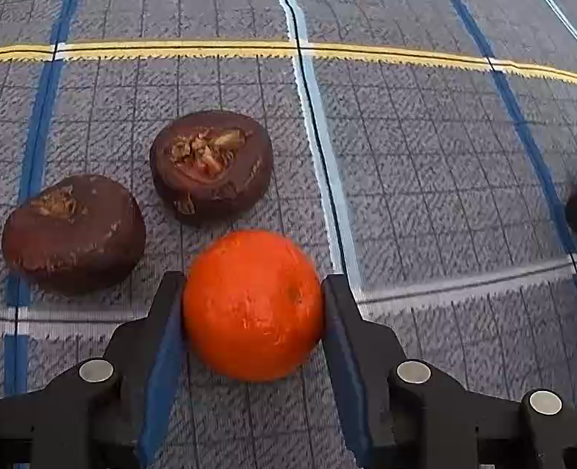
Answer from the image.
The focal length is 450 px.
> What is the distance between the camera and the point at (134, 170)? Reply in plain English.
Along the camera's viewing axis, the point at (134, 170) is 144 millimetres out.
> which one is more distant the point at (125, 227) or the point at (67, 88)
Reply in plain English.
When the point at (125, 227) and the point at (67, 88) are compared by camera distance, the farther is the point at (67, 88).
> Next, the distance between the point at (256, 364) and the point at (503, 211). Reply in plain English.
The 3D distance between the point at (256, 364) and the point at (503, 211) comes to 120 millimetres.
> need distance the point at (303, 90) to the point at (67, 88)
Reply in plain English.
The 3D distance between the point at (303, 90) and the point at (67, 88) comes to 93 millimetres.
